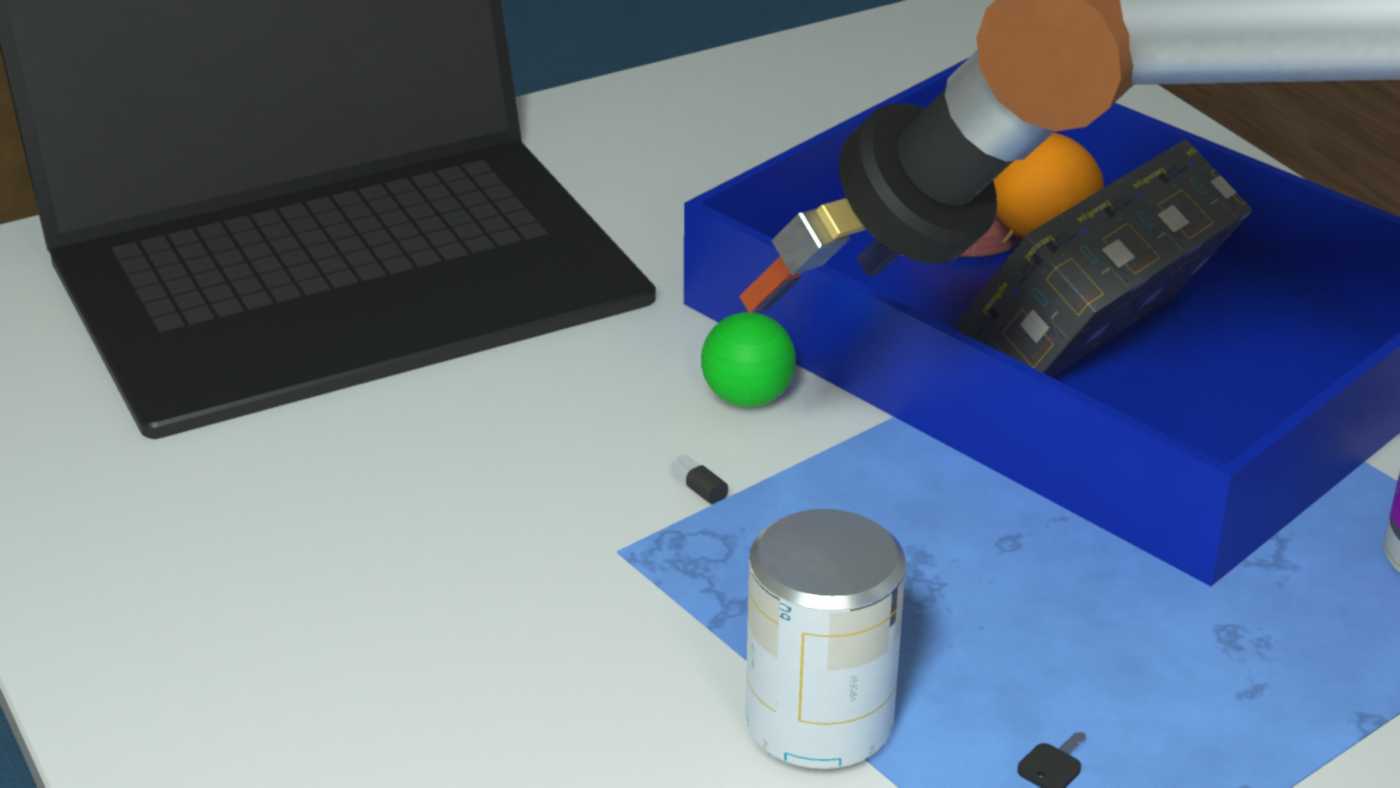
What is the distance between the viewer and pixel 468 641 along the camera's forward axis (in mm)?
1180

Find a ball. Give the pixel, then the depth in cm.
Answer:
(748,359), 131.8 cm

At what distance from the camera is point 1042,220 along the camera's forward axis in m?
1.392

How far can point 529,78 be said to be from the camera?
137.68 inches

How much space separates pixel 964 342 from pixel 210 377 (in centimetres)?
45.2

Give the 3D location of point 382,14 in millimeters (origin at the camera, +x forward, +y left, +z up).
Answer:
(1531, 216, 258)

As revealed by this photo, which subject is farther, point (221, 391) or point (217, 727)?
point (221, 391)

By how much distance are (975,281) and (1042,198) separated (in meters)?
0.097

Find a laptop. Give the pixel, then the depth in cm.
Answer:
(293,195), 153.5 cm

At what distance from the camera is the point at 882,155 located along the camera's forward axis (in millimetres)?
1080

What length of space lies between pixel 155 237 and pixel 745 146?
0.421 meters

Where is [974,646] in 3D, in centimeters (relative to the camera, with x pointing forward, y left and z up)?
(117.7, -14.3, -13.2)

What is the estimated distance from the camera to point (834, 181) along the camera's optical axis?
1499 mm

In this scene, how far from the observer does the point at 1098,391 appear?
4.472 ft

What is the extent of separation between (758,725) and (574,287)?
42.3 centimetres

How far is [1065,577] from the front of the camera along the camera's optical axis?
122.4cm

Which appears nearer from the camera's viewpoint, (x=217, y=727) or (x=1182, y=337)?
(x=217, y=727)

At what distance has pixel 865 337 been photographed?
1.333 metres

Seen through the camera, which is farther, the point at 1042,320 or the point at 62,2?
the point at 62,2
